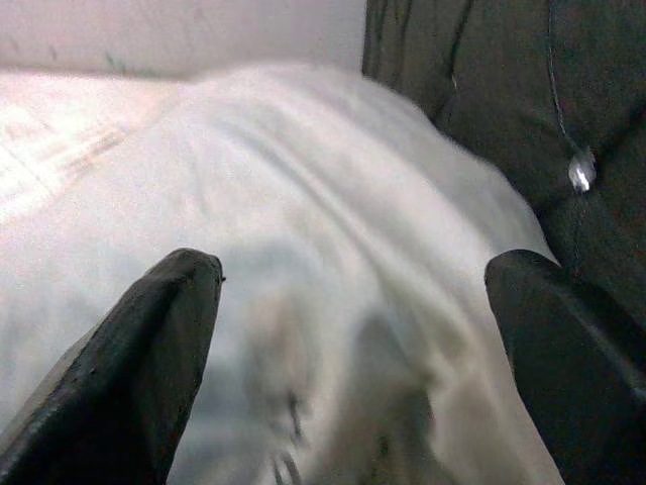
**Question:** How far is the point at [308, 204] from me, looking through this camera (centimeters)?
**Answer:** about 16.9 centimeters

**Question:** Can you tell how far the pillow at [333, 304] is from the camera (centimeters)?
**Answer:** about 14.3 centimeters

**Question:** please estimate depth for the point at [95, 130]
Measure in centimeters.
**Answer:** about 77.7 centimeters

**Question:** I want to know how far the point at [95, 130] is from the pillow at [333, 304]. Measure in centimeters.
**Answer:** about 80.3 centimeters

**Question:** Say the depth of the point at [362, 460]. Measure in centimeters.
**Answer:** about 14.3 centimeters

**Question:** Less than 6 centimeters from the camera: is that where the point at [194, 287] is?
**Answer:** no

